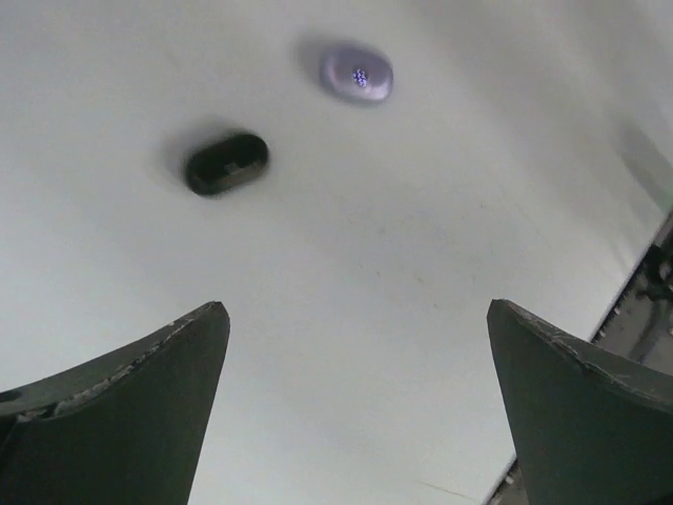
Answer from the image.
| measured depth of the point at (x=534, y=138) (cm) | 45.5 |
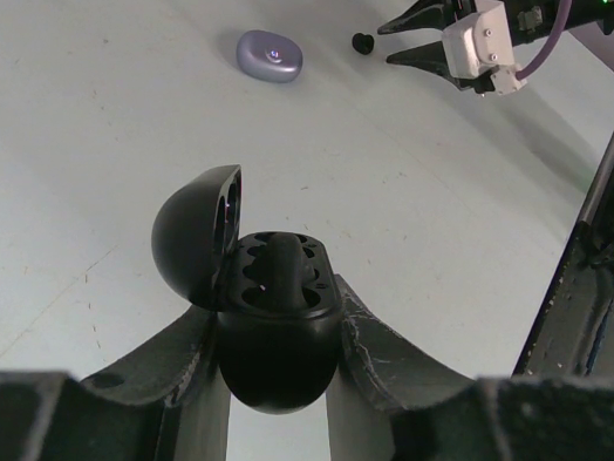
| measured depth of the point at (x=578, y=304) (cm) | 51.1 |
